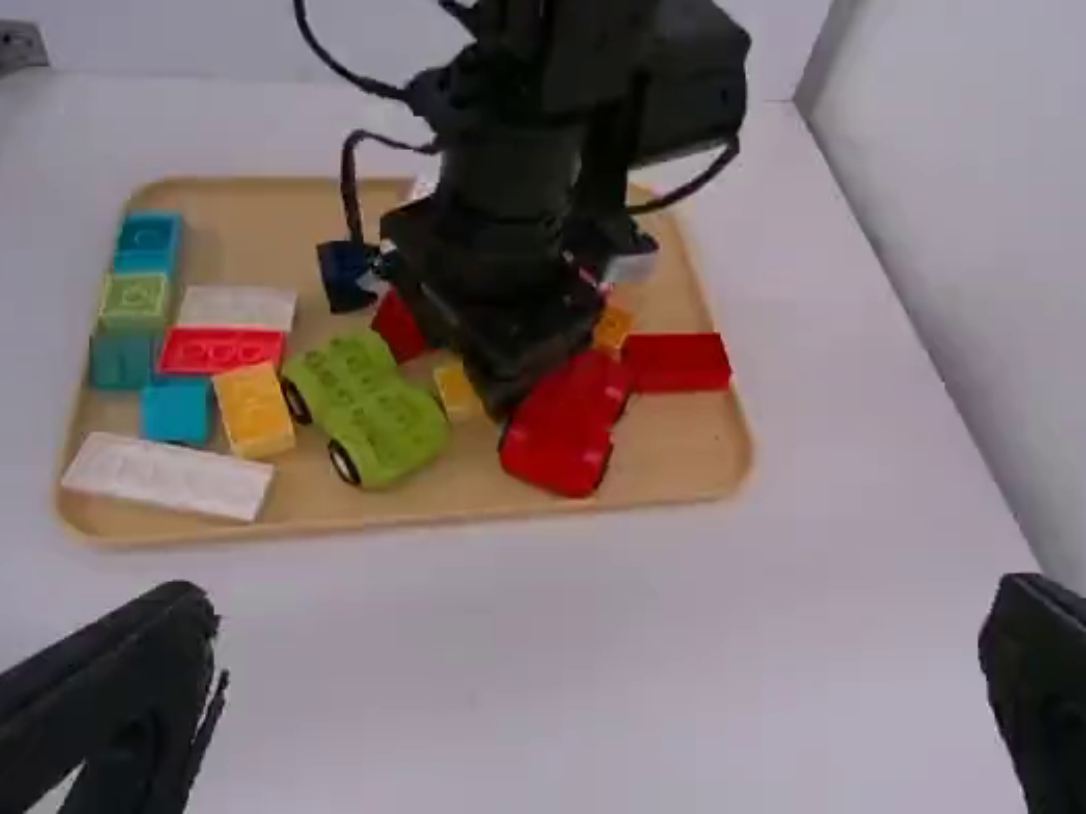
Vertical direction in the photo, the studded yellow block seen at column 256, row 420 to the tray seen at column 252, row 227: up.
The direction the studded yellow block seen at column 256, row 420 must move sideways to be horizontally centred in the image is right.
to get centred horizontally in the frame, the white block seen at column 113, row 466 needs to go right.
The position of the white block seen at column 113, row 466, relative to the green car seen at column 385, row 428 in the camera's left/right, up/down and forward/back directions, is 132 mm to the left, 16 mm down and 30 mm back.
